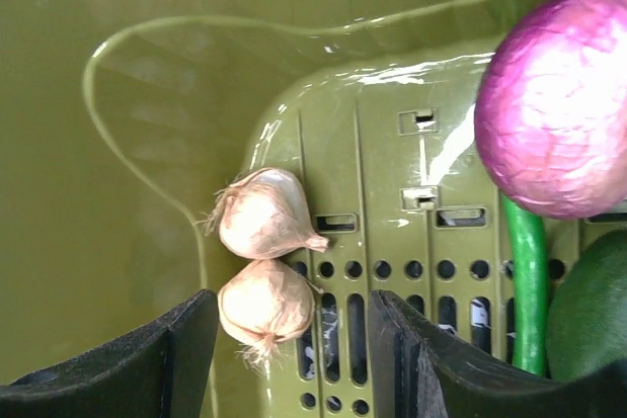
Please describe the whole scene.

An olive-green plastic basket or bin with slots and round holes in its base holds two pale garlic-like bulbs, a shiny purple round item, a green stalk and a dark green rounded item. Two black gripper fingers reach in from the bottom of the view.

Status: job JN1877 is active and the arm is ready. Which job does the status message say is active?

The active job is JN1877.

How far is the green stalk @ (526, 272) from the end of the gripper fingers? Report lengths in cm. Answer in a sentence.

It measures 10.6 cm.

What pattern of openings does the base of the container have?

Round holes and elongated slots

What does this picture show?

It shows a robot gripper above an olive-green container with garlic-like bulbs and other vegetable-like items in it.

